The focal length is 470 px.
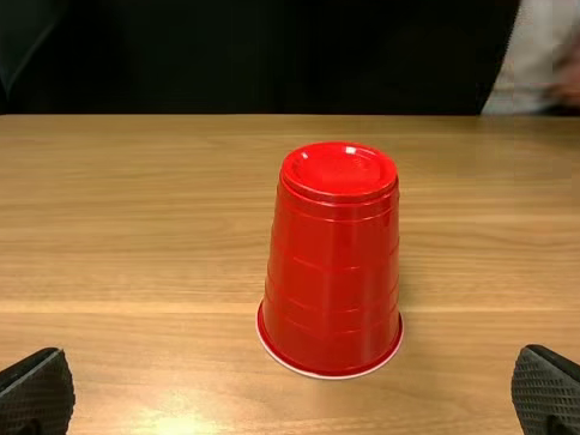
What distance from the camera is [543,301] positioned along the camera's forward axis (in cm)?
32.4

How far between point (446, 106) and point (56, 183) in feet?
1.594

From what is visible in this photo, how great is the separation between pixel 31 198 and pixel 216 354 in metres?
0.266

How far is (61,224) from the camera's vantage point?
39.8 cm

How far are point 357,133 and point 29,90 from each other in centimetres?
45.7

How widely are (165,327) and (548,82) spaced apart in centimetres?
56.8

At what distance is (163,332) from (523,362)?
10.05 inches

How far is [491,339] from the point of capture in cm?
29.5

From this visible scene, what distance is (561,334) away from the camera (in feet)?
0.981

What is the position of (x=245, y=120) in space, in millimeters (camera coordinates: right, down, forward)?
(-57, -123, 593)

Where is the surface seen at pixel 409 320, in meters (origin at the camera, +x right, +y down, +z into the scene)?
(0.079, 0.068, 0.309)

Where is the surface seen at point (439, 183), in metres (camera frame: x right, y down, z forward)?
(0.147, -0.033, 0.462)

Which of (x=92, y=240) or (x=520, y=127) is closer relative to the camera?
(x=92, y=240)

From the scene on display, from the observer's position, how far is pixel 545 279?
13.53 inches

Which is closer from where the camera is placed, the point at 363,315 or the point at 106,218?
the point at 363,315

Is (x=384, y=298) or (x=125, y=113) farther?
(x=125, y=113)

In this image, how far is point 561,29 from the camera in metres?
0.564

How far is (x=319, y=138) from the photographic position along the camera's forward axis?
54.9cm

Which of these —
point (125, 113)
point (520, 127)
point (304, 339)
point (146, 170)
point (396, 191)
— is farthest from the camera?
point (125, 113)

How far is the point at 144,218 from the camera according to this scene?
1.338ft

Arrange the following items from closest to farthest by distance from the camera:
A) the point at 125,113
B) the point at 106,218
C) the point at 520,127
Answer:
the point at 106,218 → the point at 520,127 → the point at 125,113

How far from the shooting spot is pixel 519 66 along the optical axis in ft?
1.949

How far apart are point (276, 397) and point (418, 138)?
38.2 cm
